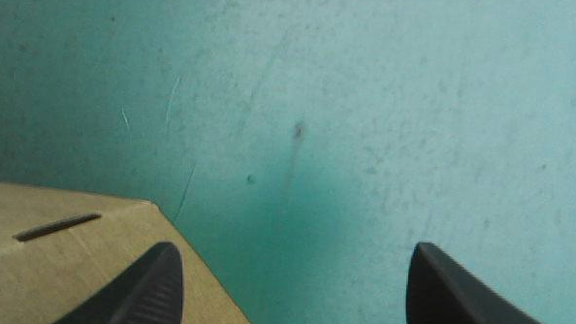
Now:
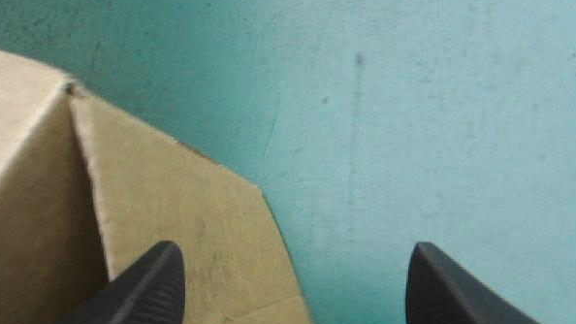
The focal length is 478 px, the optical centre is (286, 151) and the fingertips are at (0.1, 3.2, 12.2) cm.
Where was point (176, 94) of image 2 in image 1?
[60, 140]
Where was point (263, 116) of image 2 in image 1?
[170, 188]
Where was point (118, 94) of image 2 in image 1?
out of view
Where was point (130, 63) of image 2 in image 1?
out of view
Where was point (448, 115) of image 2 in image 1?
[389, 218]
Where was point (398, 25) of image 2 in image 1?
[351, 94]
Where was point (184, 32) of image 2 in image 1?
[76, 53]
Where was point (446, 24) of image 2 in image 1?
[408, 103]
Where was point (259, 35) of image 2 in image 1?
[176, 75]
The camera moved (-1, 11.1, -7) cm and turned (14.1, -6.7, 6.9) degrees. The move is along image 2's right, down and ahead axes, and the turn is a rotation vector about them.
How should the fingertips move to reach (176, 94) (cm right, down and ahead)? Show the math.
Match in image 1: (60, 140)
Lens distortion: small
Without the rotation = (60, 140) rotated by (-14.1, 6.7, -6.9) degrees = (127, 281)
Shift in y = 281 - 94 = 187 px
Pixels from centre = 281 - 151 = 130 px
Depth = (focal length × move down - pixels from centre × move ahead) / shift = (478 × 11.1 - 130 × (-7)) / 187 = (5305.8 - (-910)) / 187 = 6215.8 / 187 = 33.2 cm
Right of the camera = (x - centre x) × depth / focal length = (176 - 286) × 33.2 / 478 = -7.6 cm
Down from the camera = (y - centre y) × depth / focal length = (94 - 151) × 33.2 / 478 = -4.0 cm
From the fingertips = (right, down, depth) - fingertips = (-7.6, -4.0, 33.2) - (0.1, 3.2, 12.2) = (-7.7, -7.2, 21.0) cm
Would closing now pinch that exact spot? no
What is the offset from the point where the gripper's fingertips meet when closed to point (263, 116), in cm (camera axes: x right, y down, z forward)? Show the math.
Match in image 1: (170, 188)
Lens distortion: small
Without the rotation = (170, 188) rotated by (-14.1, 6.7, -6.9) degrees = (236, 320)
Shift in y = 320 - 116 = 204 px
Pixels from centre = 320 - 151 = 169 px
Depth = (focal length × move down - pixels from centre × move ahead) / shift = (478 × 11.1 - 169 × (-7)) / 204 = (5305.8 - (-1183)) / 204 = 6488.8 / 204 = 31.8 cm
Right of the camera = (x - centre x) × depth / focal length = (263 - 286) × 31.8 / 478 = -1.5 cm
Down from the camera = (y - centre y) × depth / focal length = (116 - 151) × 31.8 / 478 = -2.3 cm
From the fingertips = (right, down, depth) - fingertips = (-1.5, -2.3, 31.8) - (0.1, 3.2, 12.2) = (-1.6, -5.5, 19.6) cm
Would closing now pinch that exact spot? no
